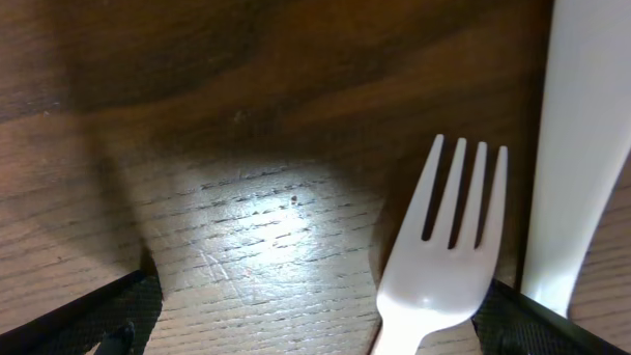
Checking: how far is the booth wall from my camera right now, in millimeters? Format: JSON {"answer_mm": null}
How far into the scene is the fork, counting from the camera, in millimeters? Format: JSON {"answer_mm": 81}
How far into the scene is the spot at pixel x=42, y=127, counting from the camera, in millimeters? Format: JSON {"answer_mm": 76}
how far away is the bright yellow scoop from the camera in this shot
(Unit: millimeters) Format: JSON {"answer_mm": null}
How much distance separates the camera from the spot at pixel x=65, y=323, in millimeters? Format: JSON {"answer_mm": 66}
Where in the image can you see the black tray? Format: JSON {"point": null}
